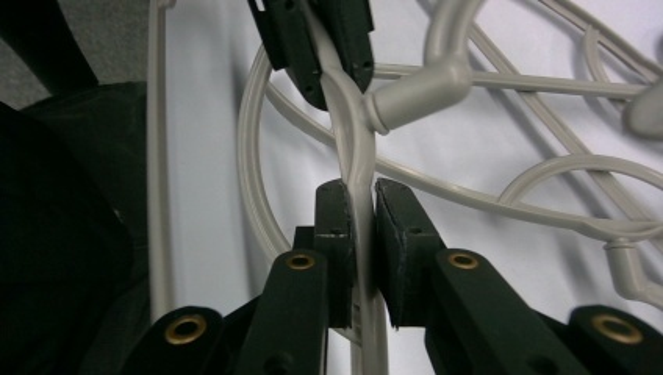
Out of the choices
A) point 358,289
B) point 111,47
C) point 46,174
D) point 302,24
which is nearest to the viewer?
point 358,289

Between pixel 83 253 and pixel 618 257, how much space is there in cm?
35.0

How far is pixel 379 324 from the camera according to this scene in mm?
85

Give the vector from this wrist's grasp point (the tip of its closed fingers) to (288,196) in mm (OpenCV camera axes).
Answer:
(-34, -1, 92)

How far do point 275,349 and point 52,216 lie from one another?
0.954ft

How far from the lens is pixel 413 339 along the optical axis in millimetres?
179

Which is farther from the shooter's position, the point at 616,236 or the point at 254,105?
the point at 616,236

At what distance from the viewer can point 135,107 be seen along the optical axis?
34.6cm

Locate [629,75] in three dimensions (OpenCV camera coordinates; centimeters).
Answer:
(21.5, -8.0, 24.3)

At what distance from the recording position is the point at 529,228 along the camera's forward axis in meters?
0.203

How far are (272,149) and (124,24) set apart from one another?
1.181 m

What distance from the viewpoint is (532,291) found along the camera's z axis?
0.190 meters

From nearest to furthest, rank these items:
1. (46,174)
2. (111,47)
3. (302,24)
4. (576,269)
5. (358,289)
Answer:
1. (358,289)
2. (302,24)
3. (576,269)
4. (46,174)
5. (111,47)

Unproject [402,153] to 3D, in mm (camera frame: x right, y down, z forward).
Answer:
(46, -21, 218)

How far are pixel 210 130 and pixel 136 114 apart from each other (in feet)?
0.575

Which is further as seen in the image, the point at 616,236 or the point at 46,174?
the point at 46,174

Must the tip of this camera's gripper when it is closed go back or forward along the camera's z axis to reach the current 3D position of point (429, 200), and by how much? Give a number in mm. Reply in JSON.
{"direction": "forward", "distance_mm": 94}

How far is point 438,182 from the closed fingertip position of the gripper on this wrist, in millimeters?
97

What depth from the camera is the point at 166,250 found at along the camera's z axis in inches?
7.47

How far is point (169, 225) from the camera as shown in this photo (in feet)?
0.639

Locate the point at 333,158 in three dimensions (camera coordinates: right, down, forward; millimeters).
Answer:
(2, -18, 214)

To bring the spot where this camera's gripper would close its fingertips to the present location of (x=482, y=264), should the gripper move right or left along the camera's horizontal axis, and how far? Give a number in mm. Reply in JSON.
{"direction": "right", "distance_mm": 20}

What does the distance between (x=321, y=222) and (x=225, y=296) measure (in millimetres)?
130

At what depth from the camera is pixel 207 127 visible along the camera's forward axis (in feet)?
0.719

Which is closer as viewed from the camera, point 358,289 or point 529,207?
point 358,289

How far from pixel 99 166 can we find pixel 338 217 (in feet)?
1.058

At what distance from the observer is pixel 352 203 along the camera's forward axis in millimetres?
84
